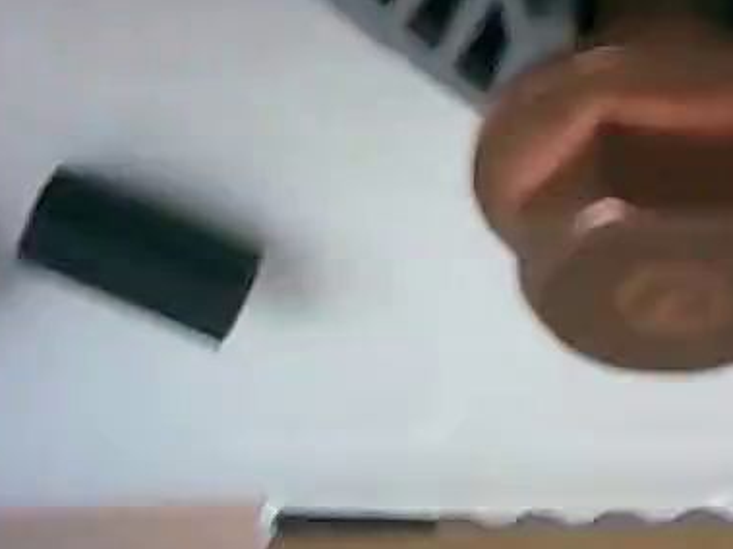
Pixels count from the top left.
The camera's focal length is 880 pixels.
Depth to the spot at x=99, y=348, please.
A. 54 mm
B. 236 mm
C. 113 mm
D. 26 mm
B. 236 mm
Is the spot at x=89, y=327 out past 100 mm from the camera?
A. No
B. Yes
B. Yes
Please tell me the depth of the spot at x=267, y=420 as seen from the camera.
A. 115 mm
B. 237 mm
B. 237 mm
